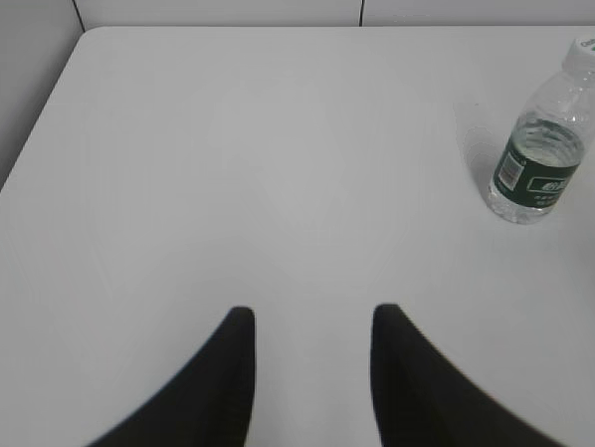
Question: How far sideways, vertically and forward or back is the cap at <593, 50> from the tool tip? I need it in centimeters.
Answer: right: 20.2 cm; up: 4.5 cm; forward: 26.6 cm

